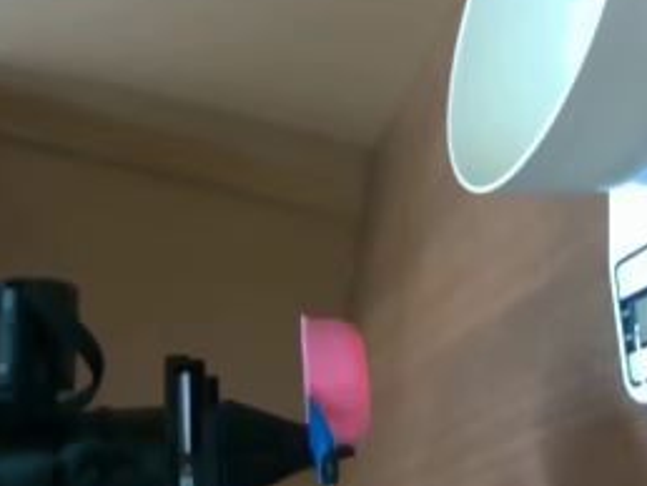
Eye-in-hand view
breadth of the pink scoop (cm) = 3
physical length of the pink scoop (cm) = 7
